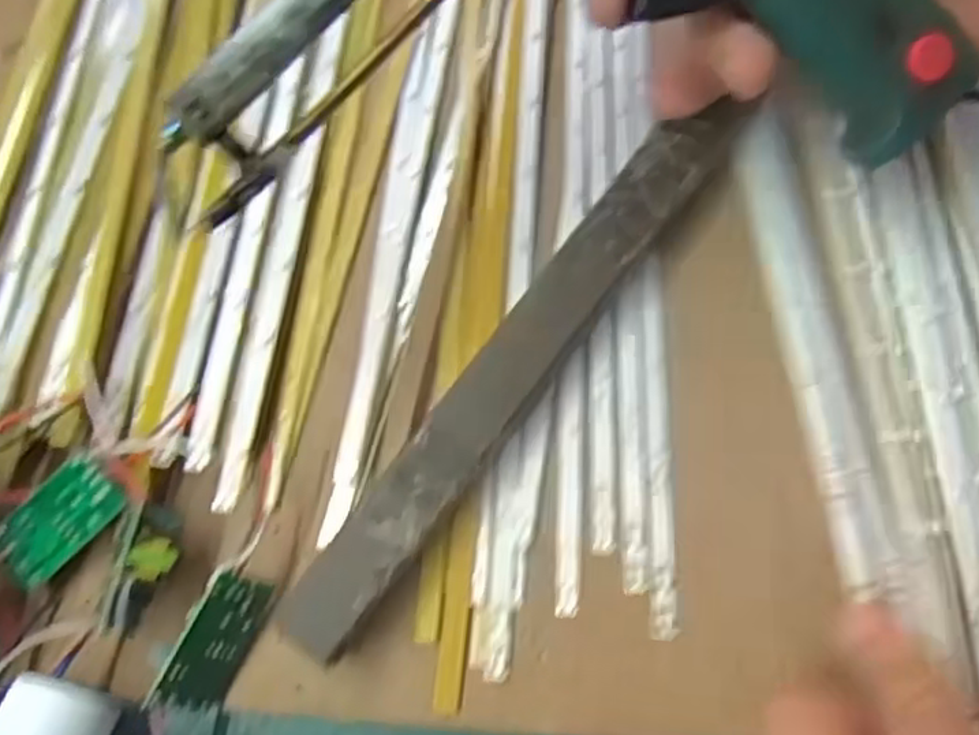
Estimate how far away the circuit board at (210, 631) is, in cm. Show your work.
Edge pixels: (249, 577), (181, 707)
Real span: about 3.9 cm
Span in pixels = sqrt((249 - 181)^2 + (707 - 577)^2) = 147 px
Focal length: about 860 px
Depth = focal length * real span / span in pixels = 860 * 3.9 / 147 = 22.8 cm
